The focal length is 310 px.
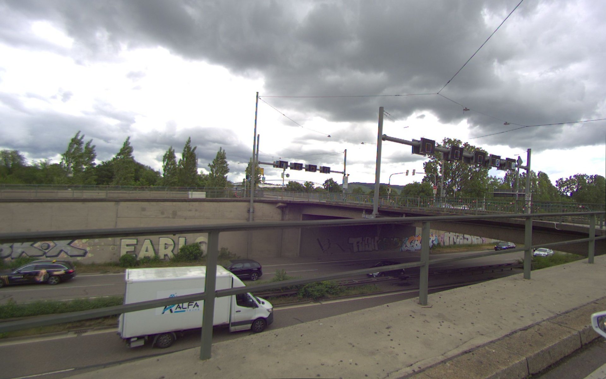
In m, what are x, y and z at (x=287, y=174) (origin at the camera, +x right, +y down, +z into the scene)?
(-2.09, -1.98, 36.87)

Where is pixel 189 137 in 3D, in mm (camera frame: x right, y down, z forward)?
(-18028, -8076, 48266)

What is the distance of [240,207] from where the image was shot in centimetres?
3488

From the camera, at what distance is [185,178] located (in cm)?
4733

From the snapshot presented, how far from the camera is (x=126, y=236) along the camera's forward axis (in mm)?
29287

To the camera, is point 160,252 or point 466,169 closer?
point 160,252

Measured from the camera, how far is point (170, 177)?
40798 mm

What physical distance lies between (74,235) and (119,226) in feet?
11.3

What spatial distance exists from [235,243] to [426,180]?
54003mm

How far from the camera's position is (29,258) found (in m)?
25.5

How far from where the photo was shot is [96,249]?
28.1 m

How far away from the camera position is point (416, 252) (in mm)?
45389

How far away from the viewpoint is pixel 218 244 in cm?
3360

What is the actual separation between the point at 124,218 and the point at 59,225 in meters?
4.87

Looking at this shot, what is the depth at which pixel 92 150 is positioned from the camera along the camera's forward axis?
140ft

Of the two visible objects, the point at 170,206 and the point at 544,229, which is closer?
the point at 544,229

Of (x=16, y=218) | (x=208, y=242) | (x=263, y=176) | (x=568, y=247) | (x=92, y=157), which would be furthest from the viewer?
(x=263, y=176)

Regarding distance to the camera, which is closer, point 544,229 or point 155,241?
point 544,229

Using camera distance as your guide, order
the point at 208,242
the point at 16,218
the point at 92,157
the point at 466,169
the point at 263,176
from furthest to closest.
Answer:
the point at 466,169 → the point at 263,176 → the point at 92,157 → the point at 208,242 → the point at 16,218

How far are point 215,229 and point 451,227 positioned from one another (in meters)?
23.2

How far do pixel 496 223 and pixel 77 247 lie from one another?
3282cm

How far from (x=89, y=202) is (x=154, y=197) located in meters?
5.22

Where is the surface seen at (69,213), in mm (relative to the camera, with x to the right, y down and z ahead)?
(-20574, 1797, 27092)
